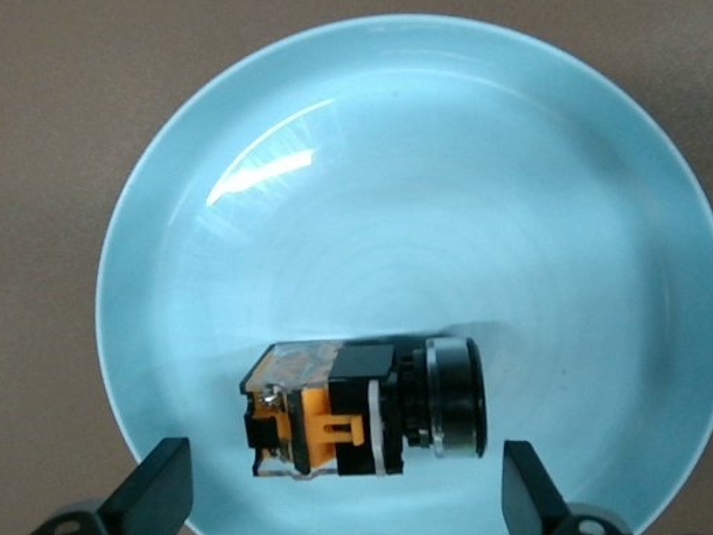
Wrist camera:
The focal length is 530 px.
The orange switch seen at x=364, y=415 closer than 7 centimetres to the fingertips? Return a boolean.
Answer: true
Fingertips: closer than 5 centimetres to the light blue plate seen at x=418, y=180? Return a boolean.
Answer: false
